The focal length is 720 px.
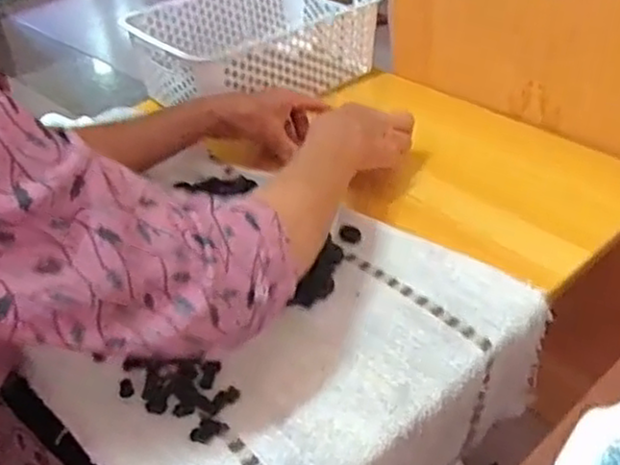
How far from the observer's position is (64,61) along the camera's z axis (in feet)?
6.967

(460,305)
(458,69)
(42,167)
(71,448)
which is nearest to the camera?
(42,167)

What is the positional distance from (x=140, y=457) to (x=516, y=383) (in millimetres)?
329

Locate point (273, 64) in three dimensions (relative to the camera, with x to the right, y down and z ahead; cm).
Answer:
(-4.4, -20.2, 85.7)

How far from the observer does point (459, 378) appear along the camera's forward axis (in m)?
0.565

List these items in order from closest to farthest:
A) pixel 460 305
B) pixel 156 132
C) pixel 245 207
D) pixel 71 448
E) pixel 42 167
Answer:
pixel 42 167
pixel 245 207
pixel 71 448
pixel 460 305
pixel 156 132

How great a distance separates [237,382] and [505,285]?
24.5cm

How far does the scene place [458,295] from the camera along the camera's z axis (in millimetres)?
629

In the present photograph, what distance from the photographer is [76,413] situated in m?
0.570

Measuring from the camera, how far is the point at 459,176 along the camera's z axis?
0.985 meters

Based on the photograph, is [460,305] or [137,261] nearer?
[137,261]

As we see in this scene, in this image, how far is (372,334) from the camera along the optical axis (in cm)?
60.4

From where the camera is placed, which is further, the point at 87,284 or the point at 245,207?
the point at 245,207

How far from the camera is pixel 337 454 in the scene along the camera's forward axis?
0.514 metres

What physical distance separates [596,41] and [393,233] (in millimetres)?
317

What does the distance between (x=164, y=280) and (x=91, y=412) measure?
185 millimetres

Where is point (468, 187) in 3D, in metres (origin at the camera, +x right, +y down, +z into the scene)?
(0.219, -0.062, 0.987)

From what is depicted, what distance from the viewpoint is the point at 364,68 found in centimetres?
96.9

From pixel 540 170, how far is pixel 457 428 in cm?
46.0

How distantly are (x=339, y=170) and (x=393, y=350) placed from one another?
0.155 m

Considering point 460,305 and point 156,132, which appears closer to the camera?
point 460,305

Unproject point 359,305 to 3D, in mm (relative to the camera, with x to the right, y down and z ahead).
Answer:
(44, 62, 631)

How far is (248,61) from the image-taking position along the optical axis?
2.707ft
